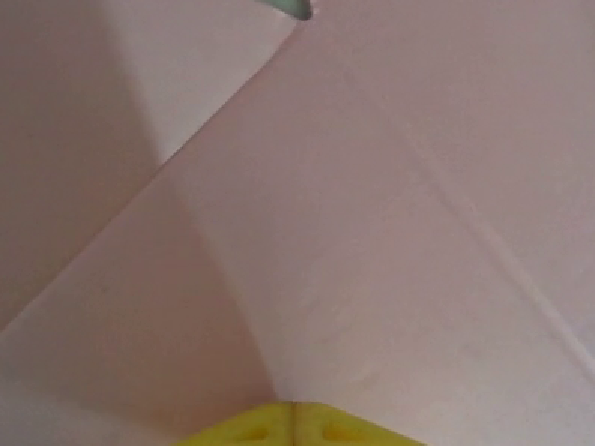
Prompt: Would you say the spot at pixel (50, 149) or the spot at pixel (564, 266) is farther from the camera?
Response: The spot at pixel (564, 266)

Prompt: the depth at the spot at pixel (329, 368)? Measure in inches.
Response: 3.7 in

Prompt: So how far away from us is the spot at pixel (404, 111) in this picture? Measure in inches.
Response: 3.5 in

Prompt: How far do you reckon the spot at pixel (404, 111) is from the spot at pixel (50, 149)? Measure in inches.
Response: 2.0 in

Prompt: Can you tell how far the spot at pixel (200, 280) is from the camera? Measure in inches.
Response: 3.3 in

